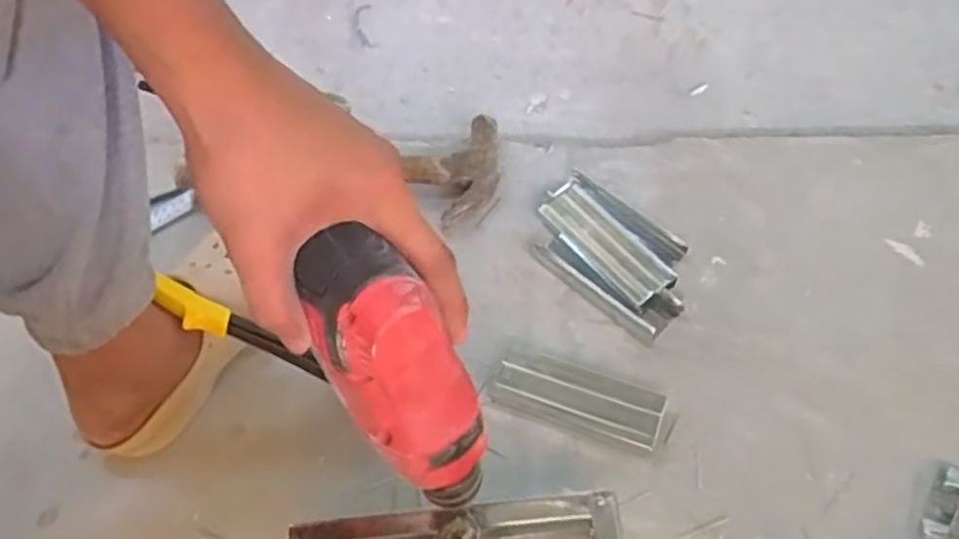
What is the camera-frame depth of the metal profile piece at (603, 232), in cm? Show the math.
Opposite edges: (545, 196), (675, 284)
Physical size across the line of sight ≈ 14.7 cm
Apparent size = √((675 − 545)² + (284 − 196)²) = 157 px
Focal length ≈ 740 px
Depth = focal length × physical size ÷ apparent size = 740 × 14.7 ÷ 157 = 69.3 cm
